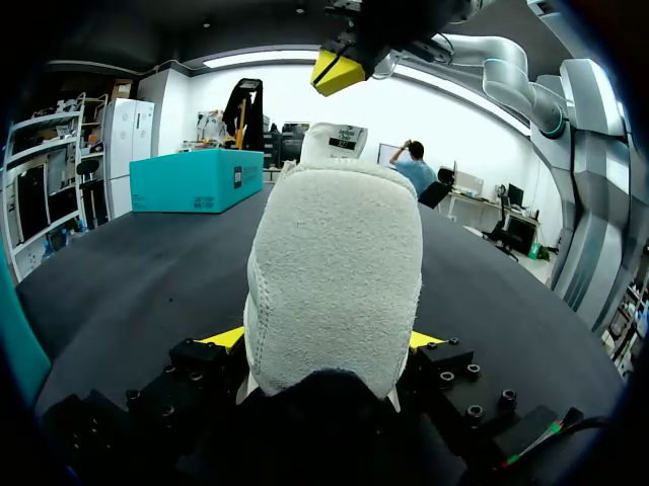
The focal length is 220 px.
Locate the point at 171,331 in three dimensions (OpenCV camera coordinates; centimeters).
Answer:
(-11.6, 6.4, 12.6)

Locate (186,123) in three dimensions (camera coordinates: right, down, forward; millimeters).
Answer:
(-2303, -2119, 2609)

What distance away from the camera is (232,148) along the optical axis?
2.382 meters

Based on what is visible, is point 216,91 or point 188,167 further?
point 216,91

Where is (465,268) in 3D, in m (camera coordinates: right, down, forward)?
(0.227, 0.032, 0.285)

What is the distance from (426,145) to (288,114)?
7.111ft

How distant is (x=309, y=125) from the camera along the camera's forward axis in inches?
96.51

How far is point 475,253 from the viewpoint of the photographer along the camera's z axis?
356 mm

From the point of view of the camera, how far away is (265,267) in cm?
6.2

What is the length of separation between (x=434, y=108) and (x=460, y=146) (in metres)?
0.778

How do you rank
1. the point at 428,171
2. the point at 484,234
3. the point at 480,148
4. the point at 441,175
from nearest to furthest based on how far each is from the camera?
the point at 441,175 → the point at 428,171 → the point at 480,148 → the point at 484,234

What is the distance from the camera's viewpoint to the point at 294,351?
0.058 meters

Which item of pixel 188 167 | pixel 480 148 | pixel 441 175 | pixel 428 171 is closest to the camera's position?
pixel 188 167

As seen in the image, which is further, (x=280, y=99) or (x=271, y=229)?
(x=280, y=99)

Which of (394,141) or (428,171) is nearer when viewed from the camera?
(428,171)

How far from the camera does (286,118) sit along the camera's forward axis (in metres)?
2.704

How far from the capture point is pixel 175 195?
0.396 meters

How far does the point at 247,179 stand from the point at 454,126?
12.095 feet

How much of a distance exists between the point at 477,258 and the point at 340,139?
336 millimetres

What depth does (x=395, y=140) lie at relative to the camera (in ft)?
9.238

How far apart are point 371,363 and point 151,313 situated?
0.184 meters

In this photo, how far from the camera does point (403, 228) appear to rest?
62 mm

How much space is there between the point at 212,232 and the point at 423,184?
2246 millimetres
